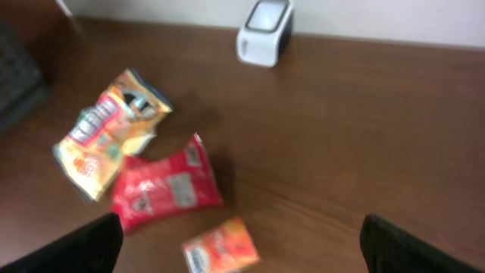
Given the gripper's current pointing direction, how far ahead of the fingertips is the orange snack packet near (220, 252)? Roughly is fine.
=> 12 centimeters
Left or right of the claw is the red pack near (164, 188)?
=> left
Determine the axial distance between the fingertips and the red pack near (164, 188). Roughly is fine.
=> 19 centimeters
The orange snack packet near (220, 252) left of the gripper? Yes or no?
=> yes
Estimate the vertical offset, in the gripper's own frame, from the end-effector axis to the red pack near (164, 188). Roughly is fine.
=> 13 centimeters down
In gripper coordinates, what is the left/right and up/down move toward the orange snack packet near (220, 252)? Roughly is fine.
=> 2 centimeters to the left and 16 centimeters down
